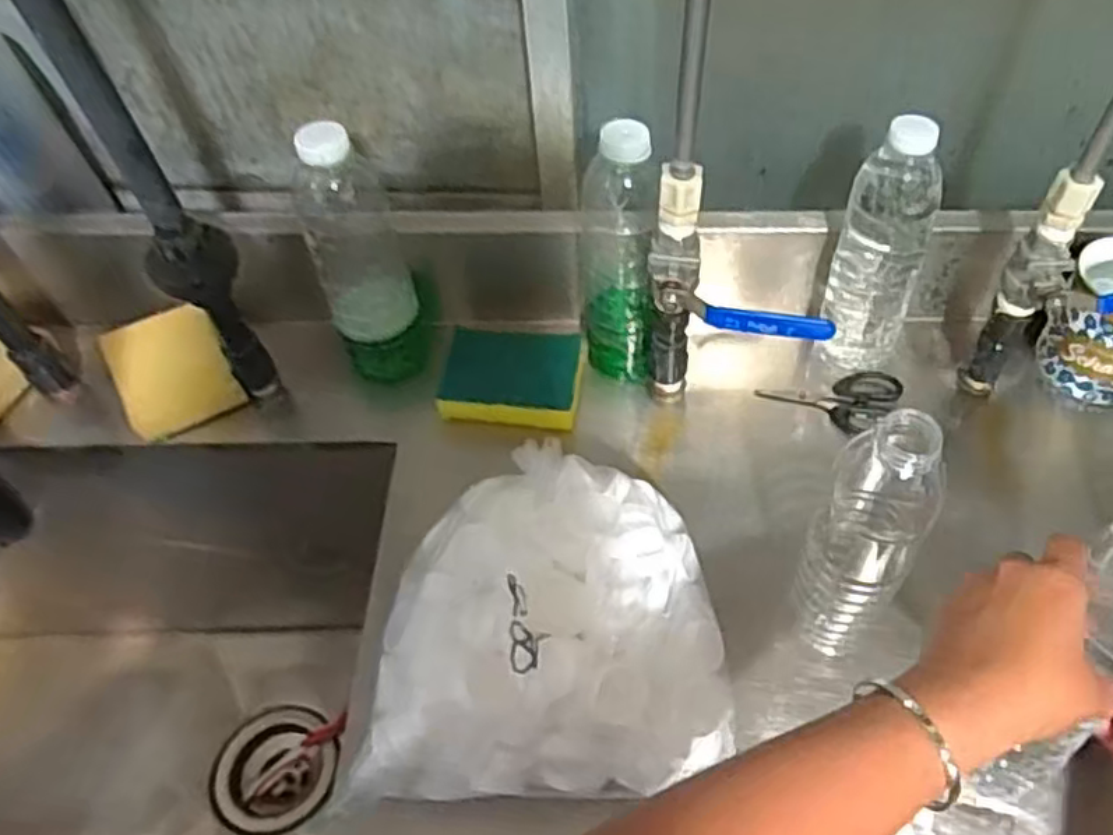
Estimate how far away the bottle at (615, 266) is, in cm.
61.7
